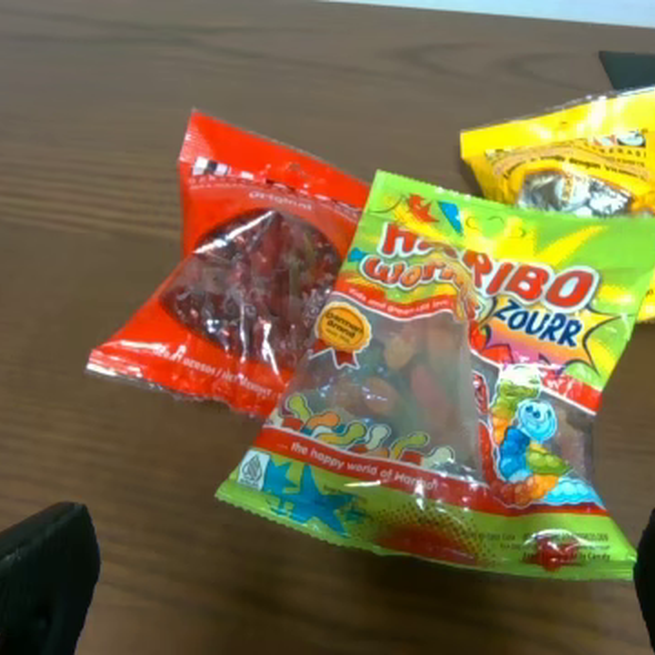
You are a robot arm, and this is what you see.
- If a tracker's offset is estimated x minus true x (rightward positive), and it put the estimate on the yellow packet located at (570, 161) when the truth was the red packet located at (210, 344), is the offset positive or negative? Format: JSON
- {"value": "positive"}
- Is it wrong to say the red packet located at (210, 344) isn't to the right of the yellow packet located at (570, 161)? Format: JSON
- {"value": "no"}
